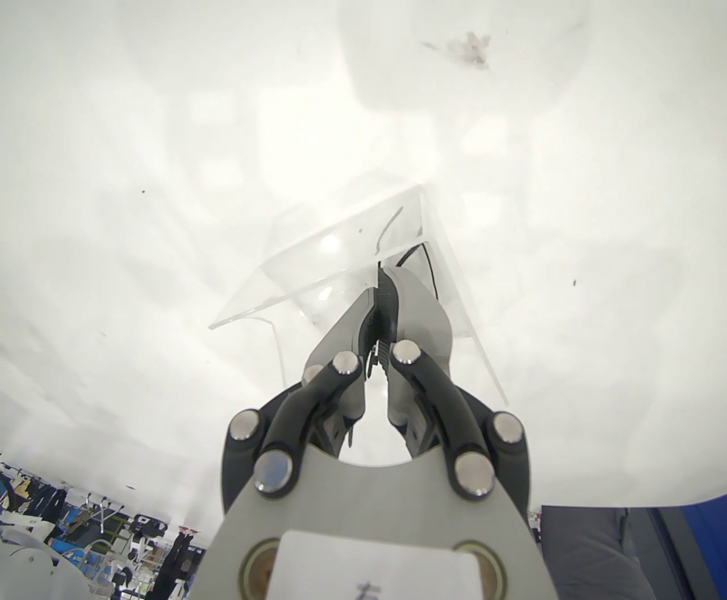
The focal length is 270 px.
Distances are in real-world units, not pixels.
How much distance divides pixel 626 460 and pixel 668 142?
266 mm

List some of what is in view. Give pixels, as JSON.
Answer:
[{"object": "clear plastic stand", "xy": [341, 256]}, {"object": "zip tie", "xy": [433, 274]}]

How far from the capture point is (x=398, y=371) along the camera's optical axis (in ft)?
0.282

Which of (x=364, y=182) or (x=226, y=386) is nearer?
(x=364, y=182)

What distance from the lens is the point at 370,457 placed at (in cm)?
26.1

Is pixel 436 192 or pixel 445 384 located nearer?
pixel 445 384

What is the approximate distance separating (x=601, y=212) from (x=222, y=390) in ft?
0.862

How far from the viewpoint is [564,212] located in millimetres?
104

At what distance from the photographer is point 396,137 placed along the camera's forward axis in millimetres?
95

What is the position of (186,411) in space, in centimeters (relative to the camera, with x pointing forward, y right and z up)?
(24.6, -17.8, -11.9)

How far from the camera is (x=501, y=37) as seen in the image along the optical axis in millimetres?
76

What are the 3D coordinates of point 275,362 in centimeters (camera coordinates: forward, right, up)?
(18.2, -6.6, -5.2)

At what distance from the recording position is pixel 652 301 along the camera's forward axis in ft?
0.405

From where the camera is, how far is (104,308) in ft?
0.556

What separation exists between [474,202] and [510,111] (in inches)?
1.22

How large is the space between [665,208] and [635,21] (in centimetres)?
6.6

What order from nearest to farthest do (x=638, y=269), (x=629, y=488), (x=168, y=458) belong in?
(x=638, y=269)
(x=629, y=488)
(x=168, y=458)

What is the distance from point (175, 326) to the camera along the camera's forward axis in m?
0.172
